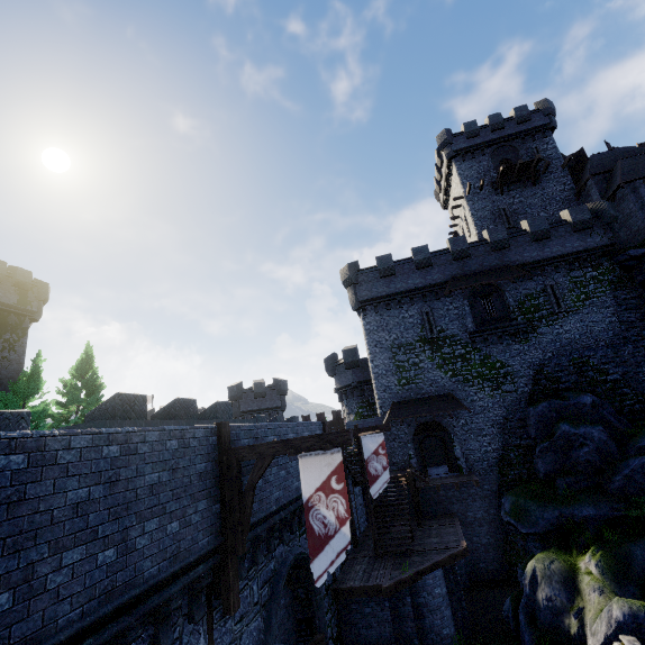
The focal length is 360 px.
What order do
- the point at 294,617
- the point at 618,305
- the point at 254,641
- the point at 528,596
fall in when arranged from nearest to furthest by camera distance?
the point at 254,641, the point at 294,617, the point at 528,596, the point at 618,305

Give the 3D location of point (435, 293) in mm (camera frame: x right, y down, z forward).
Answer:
(9158, -2344, 28561)

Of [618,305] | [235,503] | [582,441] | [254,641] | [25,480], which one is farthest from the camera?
[618,305]

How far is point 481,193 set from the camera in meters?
35.5

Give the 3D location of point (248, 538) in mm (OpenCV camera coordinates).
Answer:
(-1911, 5688, 9734)

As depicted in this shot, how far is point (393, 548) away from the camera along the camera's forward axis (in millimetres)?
18158

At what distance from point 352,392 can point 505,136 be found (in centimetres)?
3038

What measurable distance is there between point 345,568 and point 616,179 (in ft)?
112

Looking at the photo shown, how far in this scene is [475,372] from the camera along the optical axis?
26464 millimetres

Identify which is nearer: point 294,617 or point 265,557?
point 265,557

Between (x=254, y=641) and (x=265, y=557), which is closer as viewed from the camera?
(x=254, y=641)

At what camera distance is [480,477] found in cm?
2469

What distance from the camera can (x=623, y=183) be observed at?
26287mm

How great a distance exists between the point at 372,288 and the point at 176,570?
25152 millimetres

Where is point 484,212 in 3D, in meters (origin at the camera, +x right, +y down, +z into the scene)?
(16.25, -10.95, 34.93)

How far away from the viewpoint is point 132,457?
6464 millimetres

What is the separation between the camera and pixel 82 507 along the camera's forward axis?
214 inches

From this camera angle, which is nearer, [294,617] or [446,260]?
[294,617]

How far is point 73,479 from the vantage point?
5.39 meters

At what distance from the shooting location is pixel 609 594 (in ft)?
49.1

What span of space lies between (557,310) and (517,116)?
22564mm

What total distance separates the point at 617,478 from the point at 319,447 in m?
19.6

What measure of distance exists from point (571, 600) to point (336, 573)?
10.4 m
